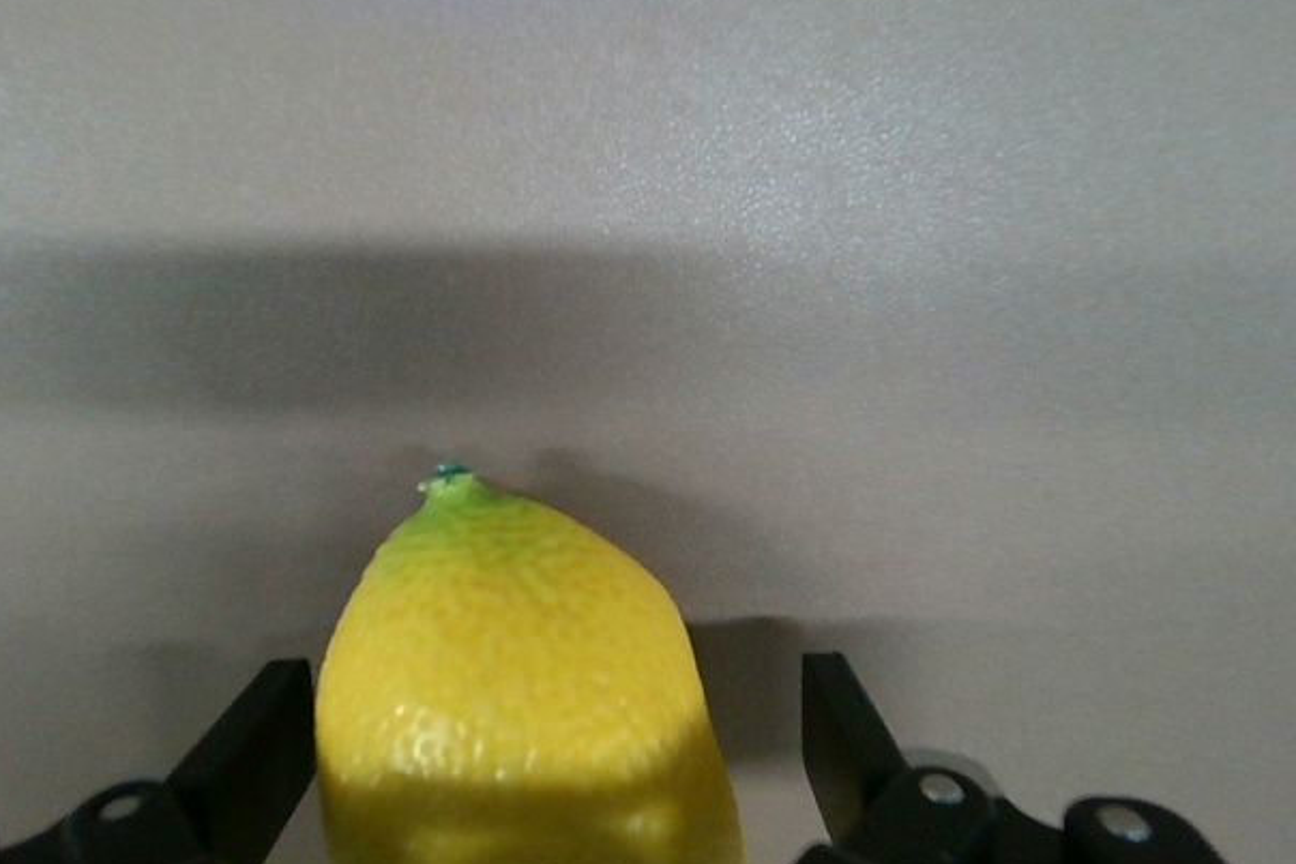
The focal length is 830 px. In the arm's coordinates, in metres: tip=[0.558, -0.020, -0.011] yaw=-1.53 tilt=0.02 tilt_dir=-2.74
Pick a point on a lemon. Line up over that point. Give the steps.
Lemon: pixel (511, 710)
Going straight down, the gripper lands at: (559, 667)
Offset right in the picture ≈ -0.003 m
Offset up in the picture ≈ 0.023 m (measured parallel to the ground, though from here the point appears below the landing spot)
Picture right, in the arm's axes = (cos(yaw), sin(yaw)) = (cos(-1.53), sin(-1.53)) = (0.041, -0.999)
Picture up, in the arm's axes = (-sin(yaw), cos(yaw)) = (0.999, 0.041)
Move = offset right × picture right + offset up × picture up = -0.003 × (0.041, -0.999) + 0.023 × (0.999, 0.041) = (0.023, 0.004) m
Goal = tip + move = (0.558, -0.020) + (0.023, 0.004) = (0.581, -0.016) m
Length of the move = √(0.023² + 0.004²) = 0.023 m
Lined up to begin with (within 0.02 m)? 0.023 ≥ 0.02, so no
